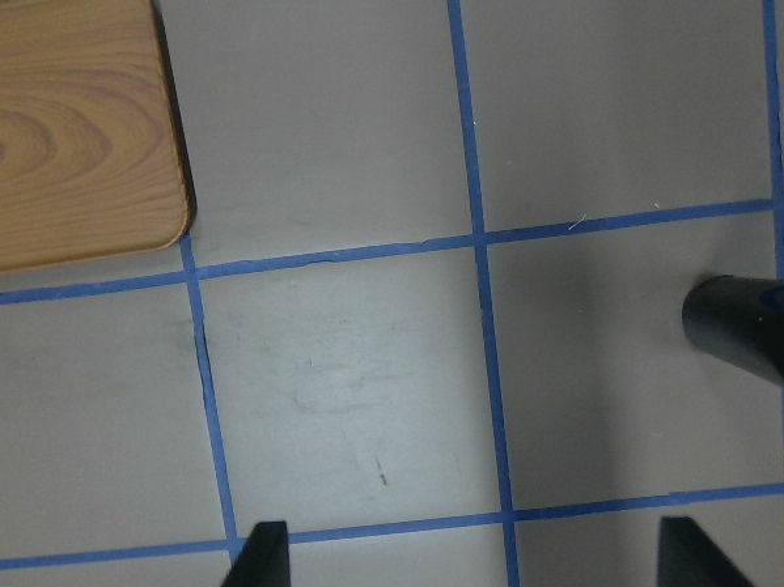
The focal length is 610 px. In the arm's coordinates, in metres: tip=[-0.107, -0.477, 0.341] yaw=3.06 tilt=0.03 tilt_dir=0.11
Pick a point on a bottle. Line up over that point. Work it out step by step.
Bottle: pixel (772, 327)
Where the gripper would land: (450, 338)
Offset right in the image ≈ 0.192 m
Offset up in the image ≈ 0.027 m
Image right, in the arm's axes = (cos(yaw), sin(yaw)) = (cos(3.06), sin(3.06)) = (-0.997, 0.082)
Image up, in the arm's axes = (-sin(yaw), cos(yaw)) = (-0.082, -0.997)
Move = offset right * image right + offset up * image up = 0.192 * (-0.997, 0.082) + 0.027 * (-0.082, -0.997) = (-0.194, -0.011) m
Goal = tip + move = (-0.107, -0.477) + (-0.194, -0.011) = (-0.301, -0.488) m
Distance to move = sqrt((-0.194)^2 + (-0.011)^2) = 0.194 m
Lined up already (within 0.02 m)? 0.194 >= 0.02, so no
